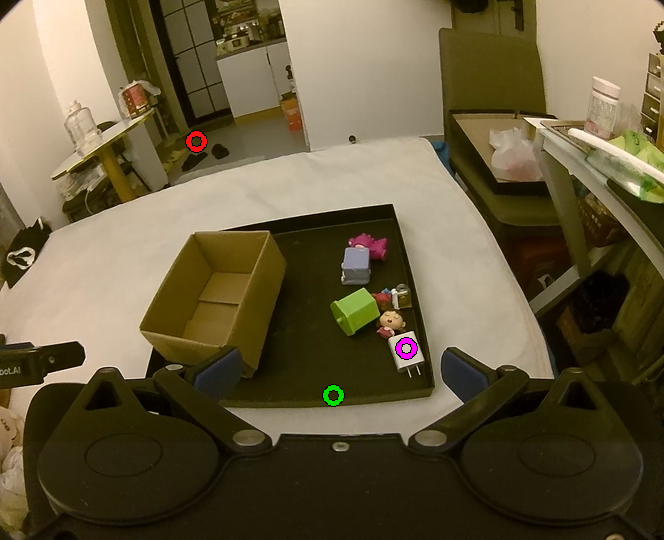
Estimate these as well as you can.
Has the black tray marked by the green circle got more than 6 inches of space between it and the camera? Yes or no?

Yes

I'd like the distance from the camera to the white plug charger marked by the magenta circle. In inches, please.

14.7

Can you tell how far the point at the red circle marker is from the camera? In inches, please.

96.6

